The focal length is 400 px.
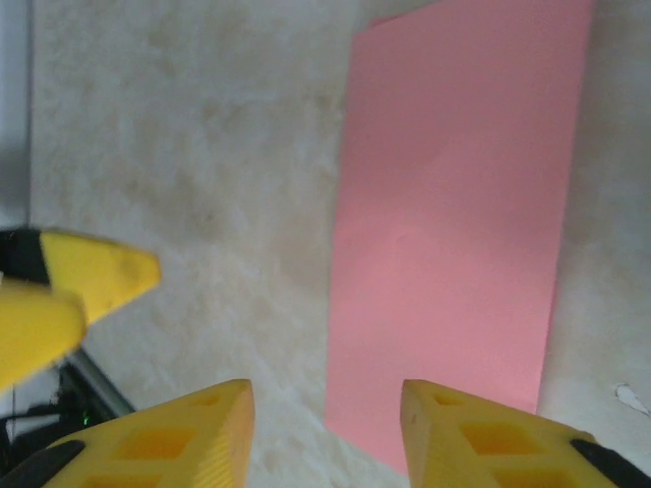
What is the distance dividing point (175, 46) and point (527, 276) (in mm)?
268

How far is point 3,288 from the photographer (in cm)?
11.1

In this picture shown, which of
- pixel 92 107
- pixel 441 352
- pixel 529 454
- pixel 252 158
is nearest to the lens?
pixel 529 454

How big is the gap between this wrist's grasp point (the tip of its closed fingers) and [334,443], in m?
0.13

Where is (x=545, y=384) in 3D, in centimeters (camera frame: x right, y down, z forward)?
(7.9, 4.9, 14.2)

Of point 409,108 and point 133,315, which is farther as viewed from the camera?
point 133,315

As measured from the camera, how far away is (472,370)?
15.9 centimetres

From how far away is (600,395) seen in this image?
13.2 cm

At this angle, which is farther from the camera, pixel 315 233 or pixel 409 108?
pixel 315 233

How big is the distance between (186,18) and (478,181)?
0.23 metres

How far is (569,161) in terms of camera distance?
133mm

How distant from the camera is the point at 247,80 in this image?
23.1 centimetres

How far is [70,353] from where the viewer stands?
431 mm

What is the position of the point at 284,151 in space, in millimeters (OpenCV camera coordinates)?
(-22, -52, 216)

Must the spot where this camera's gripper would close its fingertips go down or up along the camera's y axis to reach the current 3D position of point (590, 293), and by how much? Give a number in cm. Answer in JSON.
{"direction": "up", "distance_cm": 2.0}

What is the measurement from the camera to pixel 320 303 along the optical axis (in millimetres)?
207

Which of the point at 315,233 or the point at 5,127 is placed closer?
the point at 315,233

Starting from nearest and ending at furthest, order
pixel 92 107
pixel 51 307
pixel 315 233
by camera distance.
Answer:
1. pixel 51 307
2. pixel 315 233
3. pixel 92 107

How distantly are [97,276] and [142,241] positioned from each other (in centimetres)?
11.7

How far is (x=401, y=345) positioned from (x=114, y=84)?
0.32 m

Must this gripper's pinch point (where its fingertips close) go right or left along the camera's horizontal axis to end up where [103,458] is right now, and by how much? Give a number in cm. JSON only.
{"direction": "left", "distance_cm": 3.4}

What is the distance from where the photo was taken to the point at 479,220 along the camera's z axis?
0.15 m

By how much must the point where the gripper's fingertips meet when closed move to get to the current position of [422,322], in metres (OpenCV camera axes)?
(0.041, -0.003, 0.078)

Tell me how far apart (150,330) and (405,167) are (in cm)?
25.8

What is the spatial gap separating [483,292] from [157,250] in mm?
247

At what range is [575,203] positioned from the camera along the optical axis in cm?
13.2

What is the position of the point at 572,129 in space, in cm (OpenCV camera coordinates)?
(8.2, -3.9, 13.1)
